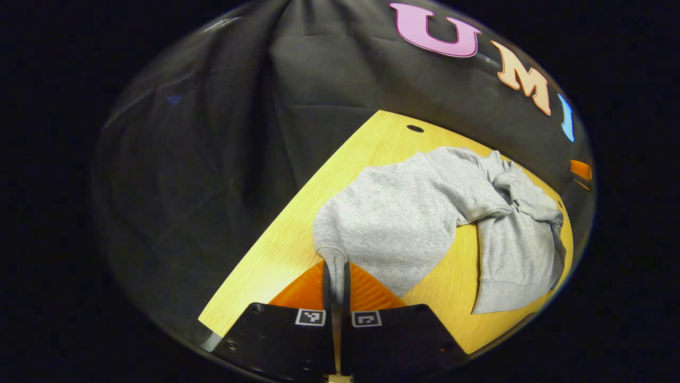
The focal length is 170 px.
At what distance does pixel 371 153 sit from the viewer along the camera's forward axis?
1.011 ft

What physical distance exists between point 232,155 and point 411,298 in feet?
1.599

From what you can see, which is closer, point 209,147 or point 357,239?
point 357,239

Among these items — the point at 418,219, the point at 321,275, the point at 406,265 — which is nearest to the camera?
the point at 321,275

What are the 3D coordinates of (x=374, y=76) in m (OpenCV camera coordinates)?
(0.111, -0.431, 0.419)

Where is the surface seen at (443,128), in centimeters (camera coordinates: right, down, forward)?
(35.6, -25.4, 46.8)

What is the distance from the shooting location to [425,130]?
42.9 cm

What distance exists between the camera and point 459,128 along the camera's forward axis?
0.452 meters

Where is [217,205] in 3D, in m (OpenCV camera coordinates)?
(-0.329, 0.033, 0.368)

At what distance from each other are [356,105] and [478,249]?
22.26 inches

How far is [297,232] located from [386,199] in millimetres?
116

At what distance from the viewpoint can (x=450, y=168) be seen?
0.880 feet

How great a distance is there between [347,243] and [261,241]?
9.3 cm

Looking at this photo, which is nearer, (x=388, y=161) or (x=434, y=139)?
(x=388, y=161)

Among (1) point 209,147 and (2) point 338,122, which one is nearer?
(1) point 209,147

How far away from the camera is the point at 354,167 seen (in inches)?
10.69

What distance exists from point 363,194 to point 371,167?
6.3 cm

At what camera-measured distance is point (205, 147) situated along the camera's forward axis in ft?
0.939

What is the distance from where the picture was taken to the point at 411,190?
0.218 m

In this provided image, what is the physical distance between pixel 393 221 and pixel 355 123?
0.488 meters

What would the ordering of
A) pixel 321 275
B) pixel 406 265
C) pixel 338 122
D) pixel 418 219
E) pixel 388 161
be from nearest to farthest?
pixel 321 275, pixel 406 265, pixel 418 219, pixel 388 161, pixel 338 122

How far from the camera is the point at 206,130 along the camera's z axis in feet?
0.878

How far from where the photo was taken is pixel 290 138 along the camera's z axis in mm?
595
